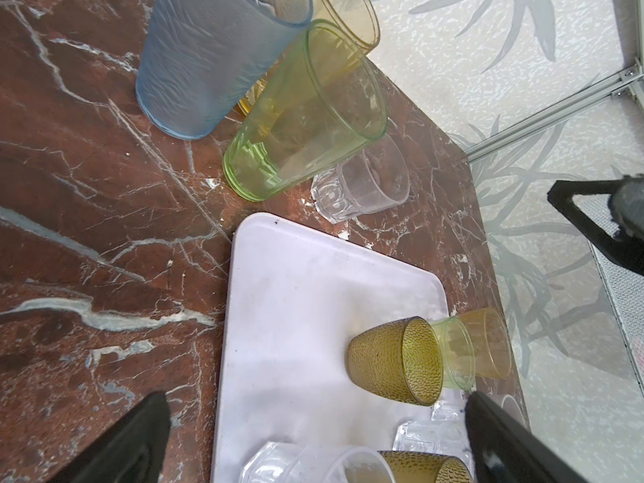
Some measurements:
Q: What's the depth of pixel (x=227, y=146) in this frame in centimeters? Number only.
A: 29
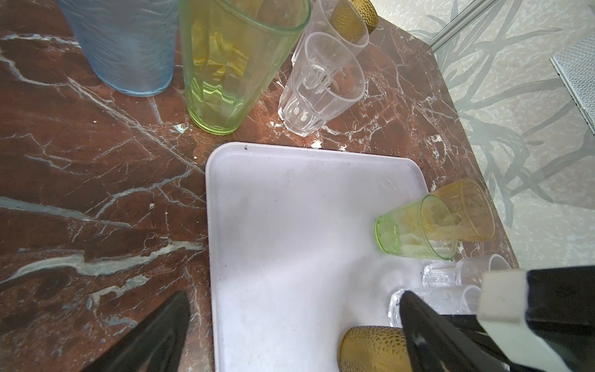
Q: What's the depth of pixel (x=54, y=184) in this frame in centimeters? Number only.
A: 16
